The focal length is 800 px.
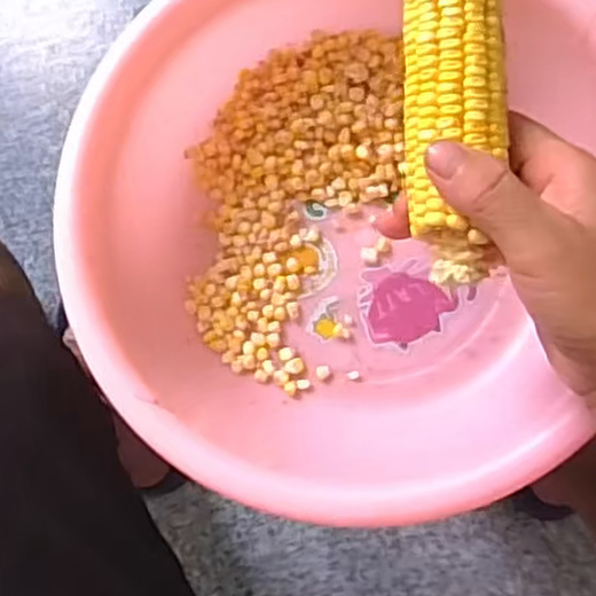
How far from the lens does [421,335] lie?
1.632 ft

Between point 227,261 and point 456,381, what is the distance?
163mm

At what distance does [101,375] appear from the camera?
422 millimetres

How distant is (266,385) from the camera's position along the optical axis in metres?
0.503

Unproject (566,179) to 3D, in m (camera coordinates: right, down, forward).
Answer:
(0.109, -0.049, 0.322)

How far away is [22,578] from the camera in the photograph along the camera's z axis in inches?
15.91

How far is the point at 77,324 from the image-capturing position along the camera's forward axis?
0.427m

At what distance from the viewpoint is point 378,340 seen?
0.501 m

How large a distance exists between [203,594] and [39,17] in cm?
68.7

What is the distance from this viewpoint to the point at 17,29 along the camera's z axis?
0.945 meters

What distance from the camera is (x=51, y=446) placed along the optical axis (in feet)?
1.359

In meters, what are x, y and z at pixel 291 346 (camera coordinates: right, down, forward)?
(-0.004, 0.030, 0.505)

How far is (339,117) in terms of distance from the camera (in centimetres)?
50.6

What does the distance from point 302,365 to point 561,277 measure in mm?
231

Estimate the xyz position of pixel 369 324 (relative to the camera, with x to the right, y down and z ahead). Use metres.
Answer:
(0.045, 0.016, 0.503)
